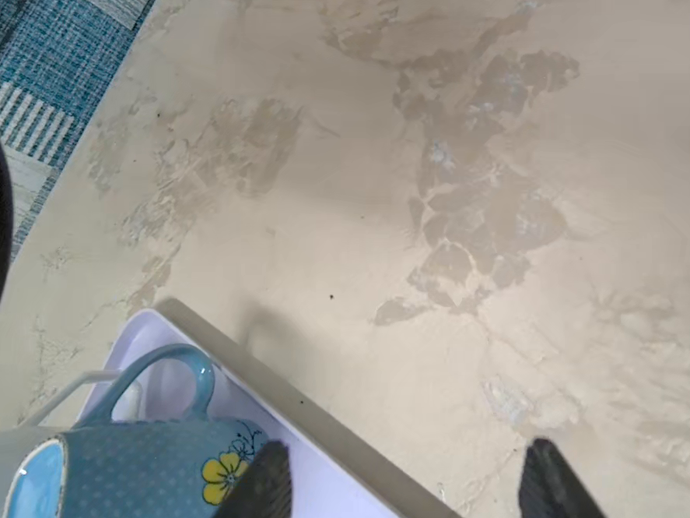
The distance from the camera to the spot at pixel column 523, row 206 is 261 mm.
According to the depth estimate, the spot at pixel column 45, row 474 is 266 mm from the camera.
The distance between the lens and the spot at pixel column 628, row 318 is 215 mm.
